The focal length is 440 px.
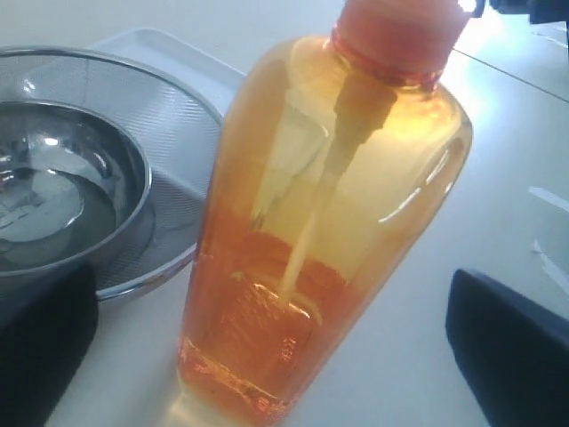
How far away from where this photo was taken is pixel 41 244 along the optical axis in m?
0.261

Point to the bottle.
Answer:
(329, 223)

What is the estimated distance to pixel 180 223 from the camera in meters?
0.321

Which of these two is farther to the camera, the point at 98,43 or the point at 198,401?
the point at 98,43

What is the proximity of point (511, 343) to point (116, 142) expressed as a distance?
0.257m

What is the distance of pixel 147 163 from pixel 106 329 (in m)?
0.104

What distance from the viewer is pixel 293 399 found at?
0.253 m

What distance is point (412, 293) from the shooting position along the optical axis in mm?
350

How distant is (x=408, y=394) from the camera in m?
0.290

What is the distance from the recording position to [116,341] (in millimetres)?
266

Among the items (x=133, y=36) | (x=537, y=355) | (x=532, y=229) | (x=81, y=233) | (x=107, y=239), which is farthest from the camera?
(x=133, y=36)

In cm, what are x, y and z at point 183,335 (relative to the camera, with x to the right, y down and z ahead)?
(-5.4, 7.7, 23.9)

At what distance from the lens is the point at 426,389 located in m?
0.295

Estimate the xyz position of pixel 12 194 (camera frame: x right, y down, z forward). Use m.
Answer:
(-0.169, 0.000, 0.276)

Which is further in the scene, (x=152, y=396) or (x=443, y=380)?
(x=443, y=380)

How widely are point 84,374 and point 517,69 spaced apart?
75.4cm

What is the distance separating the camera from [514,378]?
86 millimetres

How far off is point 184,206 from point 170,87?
9.6 centimetres
